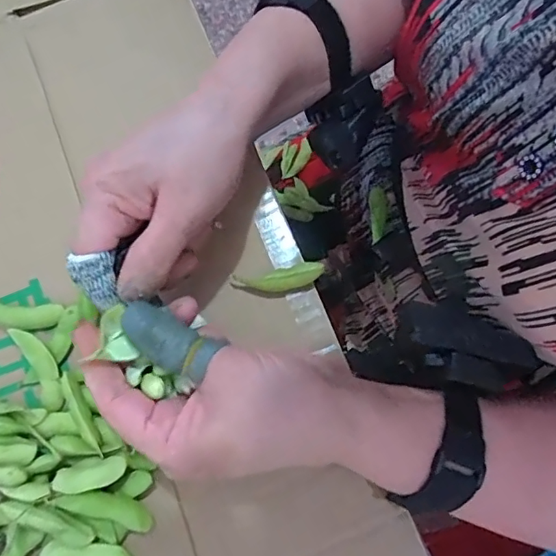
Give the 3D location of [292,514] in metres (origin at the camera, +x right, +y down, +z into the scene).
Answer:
(0.008, 0.130, 0.281)

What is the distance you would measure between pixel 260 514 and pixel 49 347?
153 mm

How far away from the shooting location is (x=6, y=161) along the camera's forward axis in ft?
1.082

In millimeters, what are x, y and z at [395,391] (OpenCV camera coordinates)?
(59, 57, 260)

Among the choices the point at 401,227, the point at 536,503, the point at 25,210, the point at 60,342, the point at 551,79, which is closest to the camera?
the point at 551,79

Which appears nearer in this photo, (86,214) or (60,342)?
(86,214)

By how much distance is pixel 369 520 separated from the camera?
0.912 ft

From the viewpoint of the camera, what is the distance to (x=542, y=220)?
245mm

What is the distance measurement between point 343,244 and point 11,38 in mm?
343

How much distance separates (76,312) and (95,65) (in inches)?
6.86

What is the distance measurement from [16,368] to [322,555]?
0.203 metres

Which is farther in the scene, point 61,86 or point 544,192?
point 61,86

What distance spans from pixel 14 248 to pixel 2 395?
92 millimetres

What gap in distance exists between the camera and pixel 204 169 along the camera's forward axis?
9.52 inches

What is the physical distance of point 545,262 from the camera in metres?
0.246

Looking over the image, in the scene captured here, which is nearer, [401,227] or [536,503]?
[536,503]

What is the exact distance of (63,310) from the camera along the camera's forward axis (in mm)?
301

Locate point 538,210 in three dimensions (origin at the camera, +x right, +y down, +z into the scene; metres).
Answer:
(0.125, -0.033, 0.247)

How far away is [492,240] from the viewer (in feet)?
0.922

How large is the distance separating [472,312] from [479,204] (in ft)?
0.272

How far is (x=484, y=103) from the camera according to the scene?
0.255 m

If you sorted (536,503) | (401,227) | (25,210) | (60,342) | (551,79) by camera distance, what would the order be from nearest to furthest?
(551,79) → (536,503) → (60,342) → (25,210) → (401,227)

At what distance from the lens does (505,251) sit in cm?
27.1
